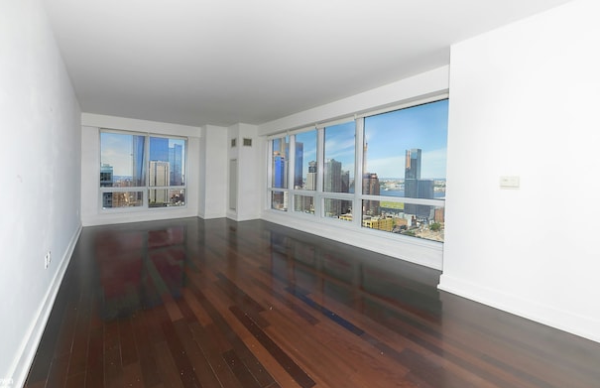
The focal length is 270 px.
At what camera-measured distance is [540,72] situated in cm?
237

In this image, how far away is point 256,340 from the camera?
201 cm

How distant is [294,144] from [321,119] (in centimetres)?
137

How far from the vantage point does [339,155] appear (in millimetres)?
5422

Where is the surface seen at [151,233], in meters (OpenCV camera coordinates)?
(-2.96, 0.79, 5.51)

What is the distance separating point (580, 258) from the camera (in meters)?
2.15

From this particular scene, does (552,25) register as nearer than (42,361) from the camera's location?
No

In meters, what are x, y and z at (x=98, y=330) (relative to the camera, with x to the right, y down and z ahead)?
(-1.56, 1.06, 2.14)

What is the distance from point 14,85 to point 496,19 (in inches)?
147

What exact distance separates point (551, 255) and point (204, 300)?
10.3 feet

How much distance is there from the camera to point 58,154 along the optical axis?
3.23 meters

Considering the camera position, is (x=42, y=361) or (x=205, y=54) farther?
(x=205, y=54)

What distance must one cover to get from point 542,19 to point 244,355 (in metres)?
3.67

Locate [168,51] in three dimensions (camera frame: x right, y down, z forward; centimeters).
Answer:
(-148, -161, 314)

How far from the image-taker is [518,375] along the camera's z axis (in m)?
1.67

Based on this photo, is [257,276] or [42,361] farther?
[257,276]

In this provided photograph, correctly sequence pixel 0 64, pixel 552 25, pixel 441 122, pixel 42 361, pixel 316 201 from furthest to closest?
pixel 316 201 > pixel 441 122 > pixel 552 25 > pixel 42 361 > pixel 0 64

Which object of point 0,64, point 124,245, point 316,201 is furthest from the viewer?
point 316,201

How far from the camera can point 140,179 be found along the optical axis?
715 centimetres

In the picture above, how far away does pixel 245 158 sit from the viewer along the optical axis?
7.28 meters

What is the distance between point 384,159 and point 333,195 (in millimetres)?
1312

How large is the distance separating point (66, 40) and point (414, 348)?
4.40m

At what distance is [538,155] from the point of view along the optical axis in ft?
7.80
